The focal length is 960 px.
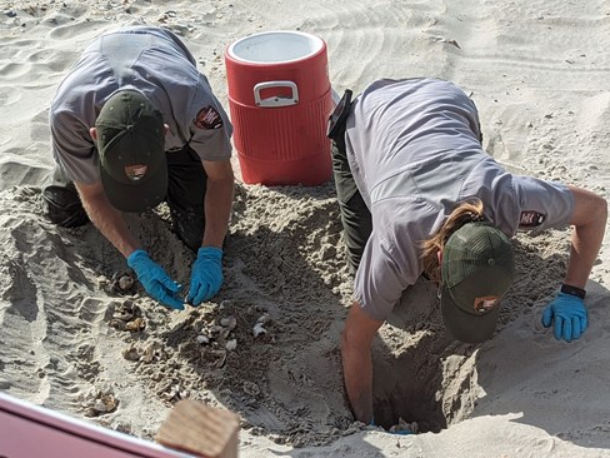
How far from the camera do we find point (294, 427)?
3033mm

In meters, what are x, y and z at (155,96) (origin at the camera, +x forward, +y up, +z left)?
(3.27, 0.45, 0.51)

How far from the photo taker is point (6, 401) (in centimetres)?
157

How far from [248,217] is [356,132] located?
0.81 metres

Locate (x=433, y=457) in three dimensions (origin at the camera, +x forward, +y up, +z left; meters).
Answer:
(2.69, -0.65, -0.36)

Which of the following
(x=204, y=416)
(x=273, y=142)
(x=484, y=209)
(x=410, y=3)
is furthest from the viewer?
(x=410, y=3)

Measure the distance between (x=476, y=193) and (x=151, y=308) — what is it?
54.3 inches

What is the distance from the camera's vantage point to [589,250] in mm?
3104

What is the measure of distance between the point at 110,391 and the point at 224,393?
37 centimetres

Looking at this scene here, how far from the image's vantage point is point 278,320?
11.6 ft

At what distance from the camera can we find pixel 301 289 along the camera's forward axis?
145 inches

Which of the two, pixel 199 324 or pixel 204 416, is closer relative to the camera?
pixel 204 416

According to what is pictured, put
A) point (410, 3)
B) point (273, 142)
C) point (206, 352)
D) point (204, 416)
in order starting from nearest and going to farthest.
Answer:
point (204, 416) → point (206, 352) → point (273, 142) → point (410, 3)

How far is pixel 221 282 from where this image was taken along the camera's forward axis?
359 cm

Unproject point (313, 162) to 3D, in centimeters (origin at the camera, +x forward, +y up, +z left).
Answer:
(414, 29, -4)

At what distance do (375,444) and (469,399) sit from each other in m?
0.47

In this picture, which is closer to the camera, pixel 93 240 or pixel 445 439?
pixel 445 439

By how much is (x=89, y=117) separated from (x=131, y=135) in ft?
1.27

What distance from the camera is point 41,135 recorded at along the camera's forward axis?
459 centimetres

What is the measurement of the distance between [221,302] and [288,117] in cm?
88

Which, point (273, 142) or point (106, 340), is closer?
point (106, 340)

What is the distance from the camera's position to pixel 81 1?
20.0 ft

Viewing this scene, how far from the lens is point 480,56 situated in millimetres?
5237
